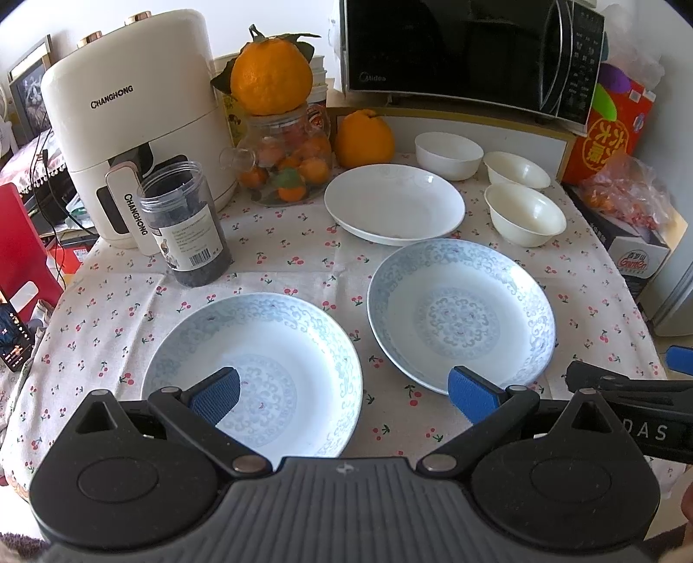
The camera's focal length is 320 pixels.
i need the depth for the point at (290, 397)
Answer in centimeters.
24.0
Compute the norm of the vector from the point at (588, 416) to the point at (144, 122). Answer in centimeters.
42.5
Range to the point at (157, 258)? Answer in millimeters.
366
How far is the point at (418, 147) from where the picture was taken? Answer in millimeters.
446
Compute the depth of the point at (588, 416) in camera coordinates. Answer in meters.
0.071
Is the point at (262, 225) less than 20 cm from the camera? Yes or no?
No
